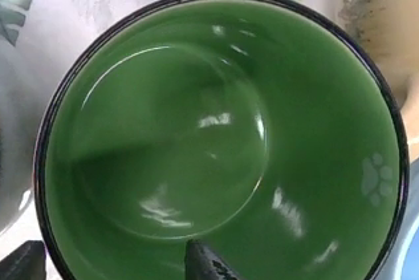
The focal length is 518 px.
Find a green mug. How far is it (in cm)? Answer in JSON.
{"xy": [223, 153], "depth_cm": 23.6}
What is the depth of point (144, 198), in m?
0.240
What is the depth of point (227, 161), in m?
0.236
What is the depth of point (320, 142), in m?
0.173
